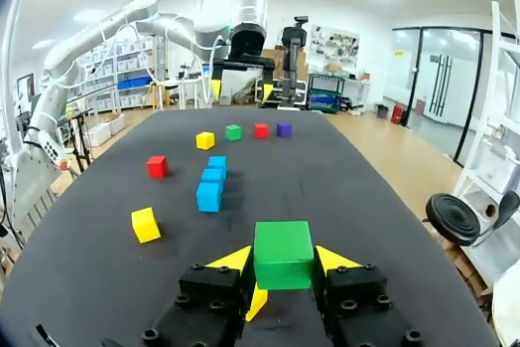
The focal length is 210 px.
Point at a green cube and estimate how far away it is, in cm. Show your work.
Pixel: (283, 247)
Endpoints: (254, 256), (313, 254)
Span in the image = √((313 − 254)² + (256 − 254)²) = 59 px
Actual span ≈ 2.8 cm
Depth = focal length × actual span ÷ span in the image = 210 × 2.8 ÷ 59 = 10.0 cm
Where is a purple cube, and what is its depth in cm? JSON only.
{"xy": [283, 129], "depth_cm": 54.7}
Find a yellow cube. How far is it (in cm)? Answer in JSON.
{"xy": [144, 224], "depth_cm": 19.9}
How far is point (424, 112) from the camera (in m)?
3.569
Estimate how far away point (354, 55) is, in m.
4.270
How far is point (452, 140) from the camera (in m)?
2.883
